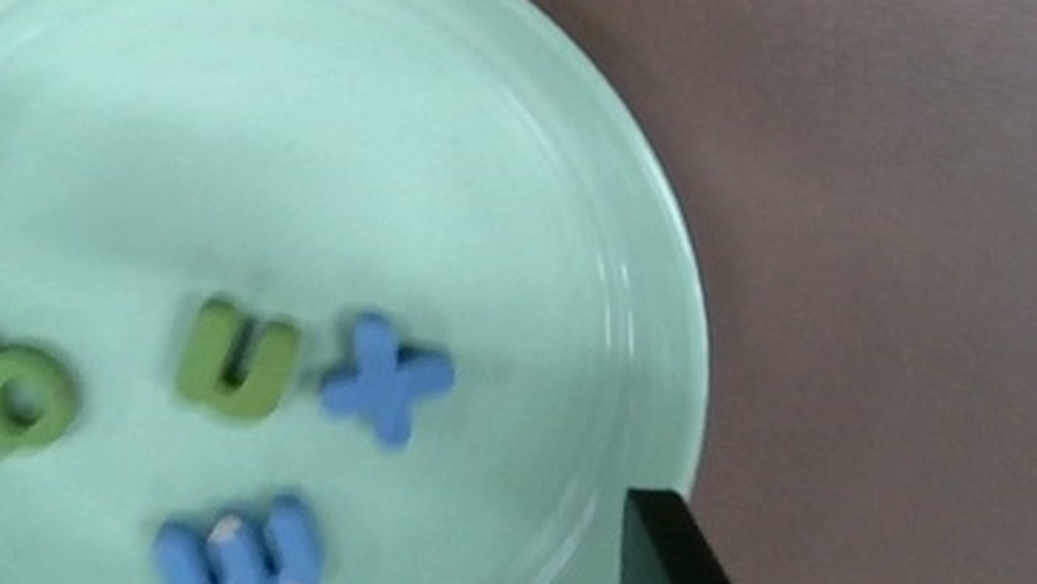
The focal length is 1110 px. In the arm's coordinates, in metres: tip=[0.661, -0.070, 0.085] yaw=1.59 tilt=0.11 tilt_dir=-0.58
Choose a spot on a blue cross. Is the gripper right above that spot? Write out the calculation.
Blue cross: at (386, 383)
Where the gripper would land: (342, 346)
Gap right in the picture ≈ 0.009 m
Gap up in the picture ≈ -0.006 m
Picture right, in the arm's axes = (cos(yaw), sin(yaw)) = (cos(1.59), sin(1.59)) = (-0.019, 1.000)
Picture up, in the arm's axes = (-sin(yaw), cos(yaw)) = (-1.000, -0.019)
Move = gap right × picture right + gap up × picture up = 0.009 × (-0.019, 1.000) + (-0.006) × (-1.000, -0.019) = (0.006, 0.009) m
Target = tip + move = (0.661, -0.070) + (0.006, 0.009) = (0.667, -0.061) m
Length of the move = √(0.006² + 0.009²) = 0.011 m
Lined up (within 0.02 m)? 0.011 < 0.02, so yes
